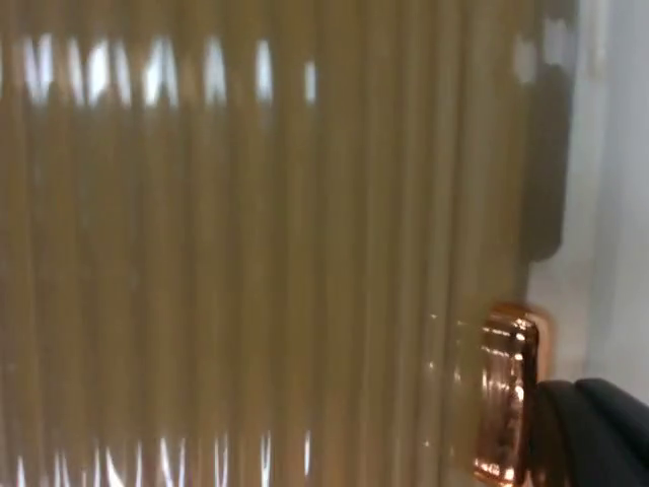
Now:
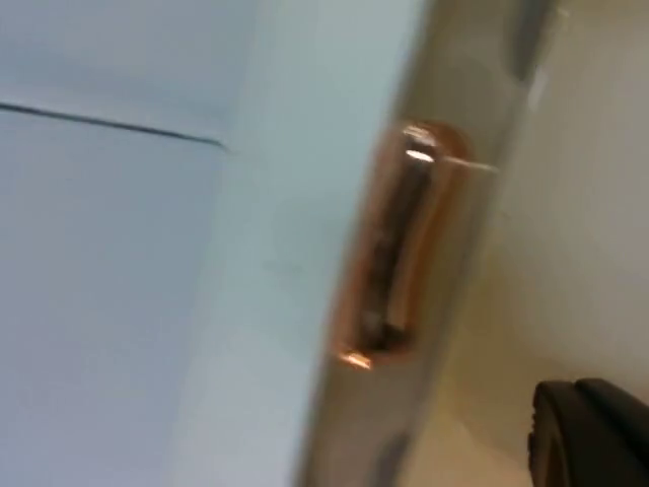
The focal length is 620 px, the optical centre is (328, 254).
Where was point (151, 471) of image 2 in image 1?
out of view
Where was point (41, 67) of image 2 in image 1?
out of view
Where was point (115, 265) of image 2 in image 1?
out of view
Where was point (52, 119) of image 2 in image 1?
out of view
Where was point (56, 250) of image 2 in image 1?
out of view
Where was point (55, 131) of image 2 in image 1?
out of view
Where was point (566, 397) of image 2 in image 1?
on the gripper
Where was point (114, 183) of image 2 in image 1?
out of view
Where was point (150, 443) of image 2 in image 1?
out of view
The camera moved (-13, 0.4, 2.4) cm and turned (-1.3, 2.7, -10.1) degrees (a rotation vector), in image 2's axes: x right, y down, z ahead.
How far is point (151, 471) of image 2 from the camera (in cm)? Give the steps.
In image 1: out of view, so can't triangulate
Depth ≈ 48.2 cm
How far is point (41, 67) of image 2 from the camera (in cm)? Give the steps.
In image 1: out of view, so can't triangulate
Depth ≈ 33.6 cm
